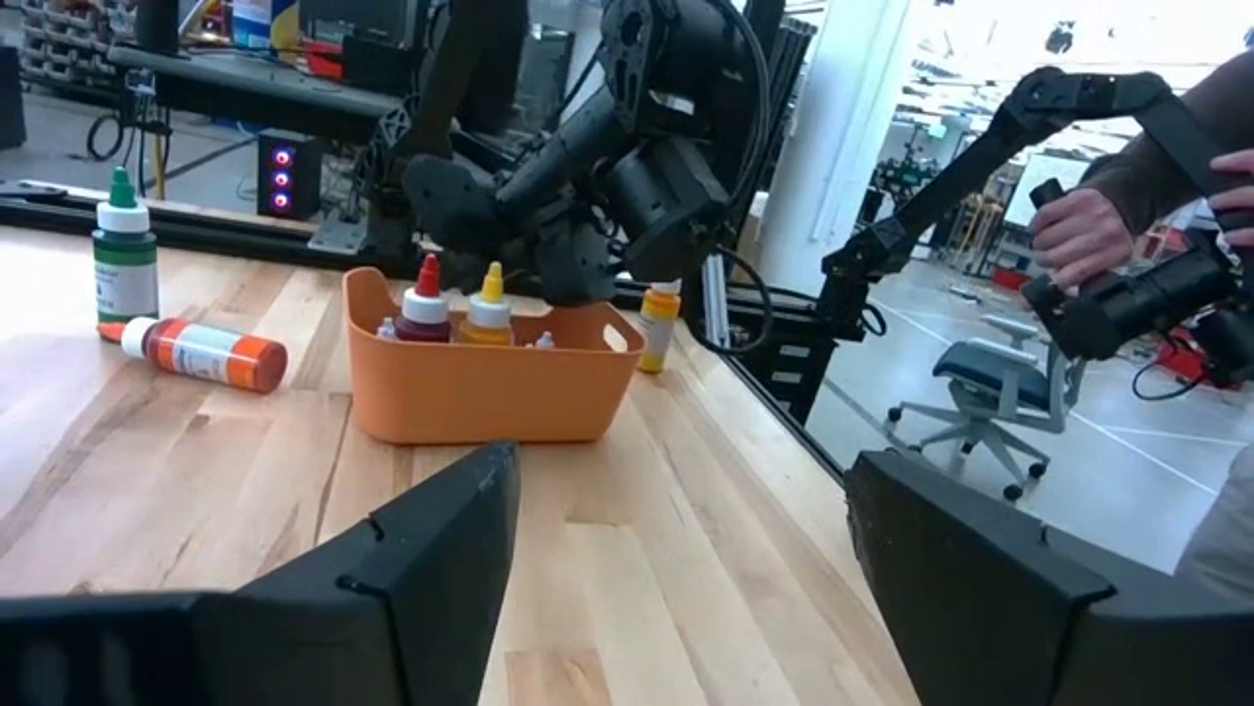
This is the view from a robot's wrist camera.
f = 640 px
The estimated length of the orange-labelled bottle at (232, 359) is 140 mm.
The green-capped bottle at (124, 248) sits 443 mm from the camera.
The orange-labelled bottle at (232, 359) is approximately 35 mm in width.
